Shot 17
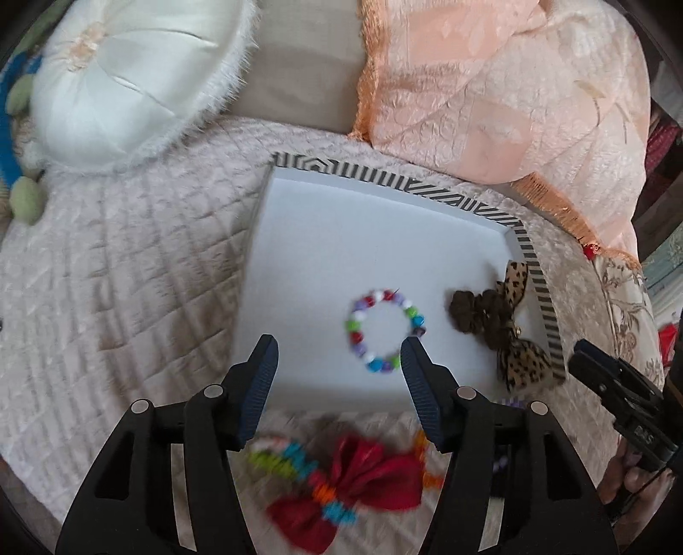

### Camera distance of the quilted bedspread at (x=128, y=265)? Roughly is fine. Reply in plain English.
The camera's distance to the quilted bedspread at (x=128, y=265) comes out to 7 inches.

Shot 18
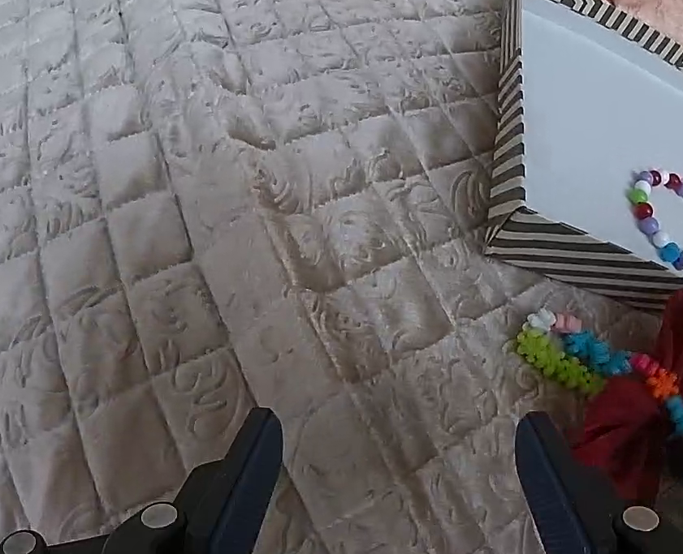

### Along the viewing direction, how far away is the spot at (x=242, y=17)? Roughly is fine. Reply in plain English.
In camera coordinates, the spot at (x=242, y=17) has a depth of 10 inches.

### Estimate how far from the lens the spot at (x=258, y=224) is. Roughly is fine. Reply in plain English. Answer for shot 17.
The spot at (x=258, y=224) appears at a camera distance of 9 inches.

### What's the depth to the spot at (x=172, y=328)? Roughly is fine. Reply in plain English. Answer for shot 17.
The spot at (x=172, y=328) appears at a camera distance of 7 inches.

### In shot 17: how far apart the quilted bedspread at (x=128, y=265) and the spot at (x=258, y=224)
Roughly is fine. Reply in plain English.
A straight line from the quilted bedspread at (x=128, y=265) to the spot at (x=258, y=224) would be 5 inches long.

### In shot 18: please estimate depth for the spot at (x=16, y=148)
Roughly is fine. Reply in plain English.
The depth of the spot at (x=16, y=148) is 7 inches.

